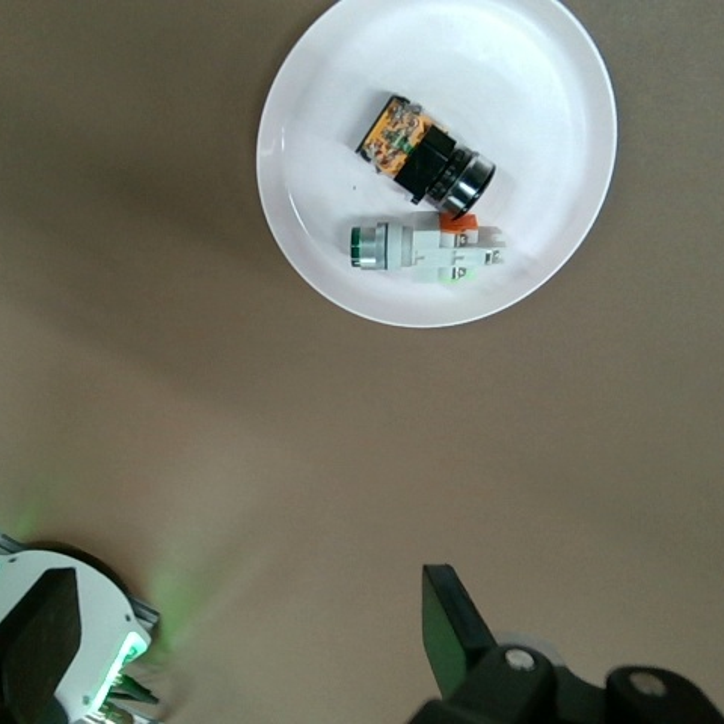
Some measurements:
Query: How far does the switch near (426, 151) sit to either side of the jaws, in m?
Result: 0.081 right
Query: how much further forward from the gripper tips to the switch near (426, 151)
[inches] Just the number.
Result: 5.7
